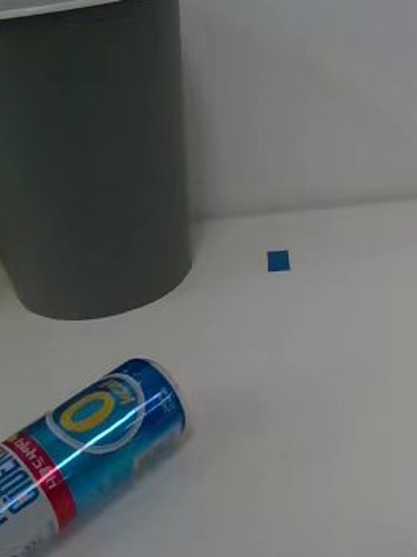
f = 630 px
Which is nearer to the camera, would you say: the point at column 118, row 343 or the point at column 64, row 456? That would be the point at column 64, row 456.
Can you tell me which is farther away, the point at column 87, row 116 or the point at column 181, row 202? The point at column 181, row 202 lies farther out.
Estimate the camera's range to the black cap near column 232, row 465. This image doesn't seem to have a black cap in it.
Can you measure the point at column 48, row 273 to the gray bin near column 64, row 167? 9.2 cm
